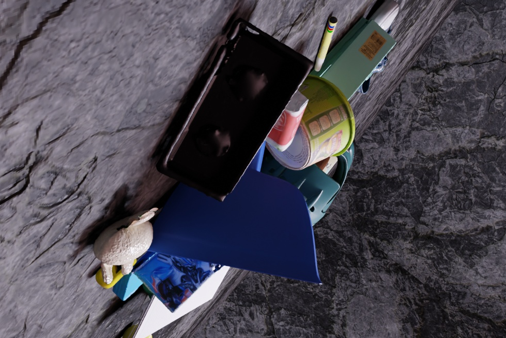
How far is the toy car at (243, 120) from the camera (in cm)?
53.3
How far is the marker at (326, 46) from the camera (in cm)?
79.1
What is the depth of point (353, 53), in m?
0.856
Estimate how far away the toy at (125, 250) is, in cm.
56.8
